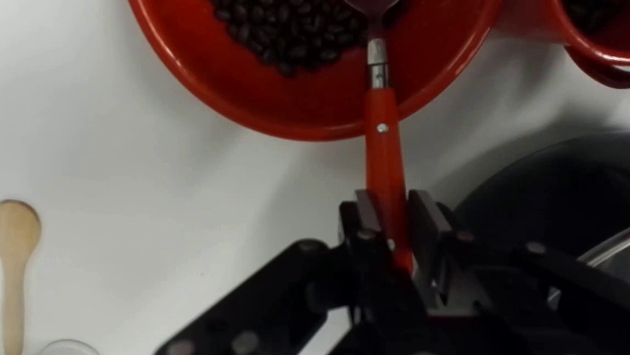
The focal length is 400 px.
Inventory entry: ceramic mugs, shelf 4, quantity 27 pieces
Is the red handle @ (383, 149) in excess of 10 centimeters from the lens? Write 1 for yes and 0 for no.
Answer: 1
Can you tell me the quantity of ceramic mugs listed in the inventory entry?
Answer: The entry lists 27 pieces.
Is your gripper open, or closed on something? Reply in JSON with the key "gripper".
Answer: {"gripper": "closed"}
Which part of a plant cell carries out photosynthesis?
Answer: The chloroplast
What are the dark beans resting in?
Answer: The dark beans are in the red bowl.
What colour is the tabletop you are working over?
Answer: The tabletop is white.
